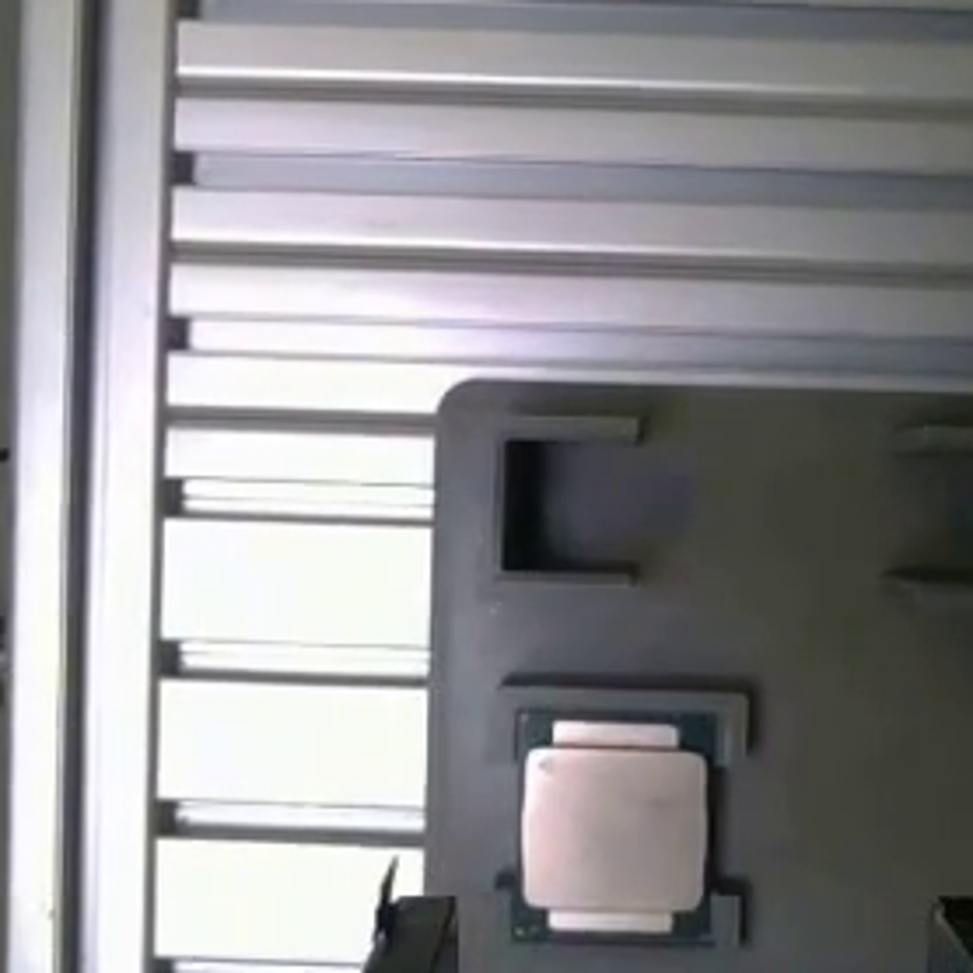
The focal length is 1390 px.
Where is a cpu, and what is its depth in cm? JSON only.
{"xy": [614, 831], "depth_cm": 31.6}
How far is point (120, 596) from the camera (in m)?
0.337
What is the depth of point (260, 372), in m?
0.335
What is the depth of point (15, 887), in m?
0.338
